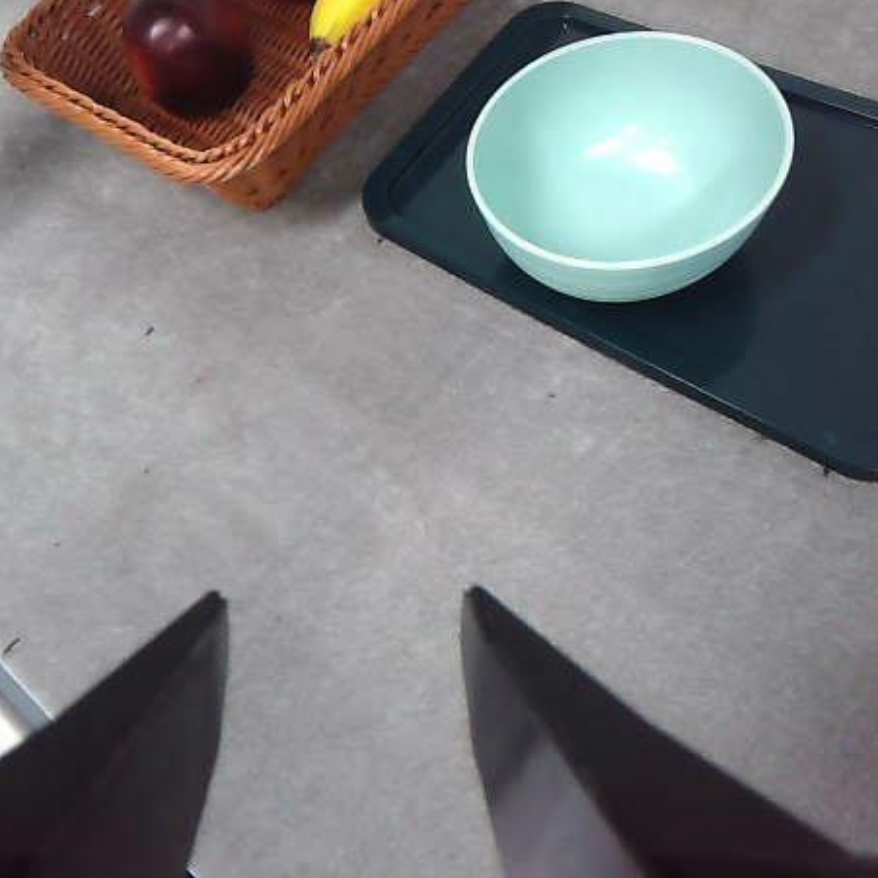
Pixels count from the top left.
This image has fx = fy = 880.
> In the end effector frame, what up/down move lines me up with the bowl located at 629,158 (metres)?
up: 0.03 m
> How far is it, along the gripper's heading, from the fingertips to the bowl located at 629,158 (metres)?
0.30 m
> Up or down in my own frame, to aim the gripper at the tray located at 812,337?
down
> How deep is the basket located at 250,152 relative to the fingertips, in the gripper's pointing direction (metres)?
0.30 m
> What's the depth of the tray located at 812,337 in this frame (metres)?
0.34 m
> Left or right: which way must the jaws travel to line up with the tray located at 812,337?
right
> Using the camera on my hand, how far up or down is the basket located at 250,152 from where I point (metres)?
up: 0.04 m
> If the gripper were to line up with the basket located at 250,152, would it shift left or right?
left
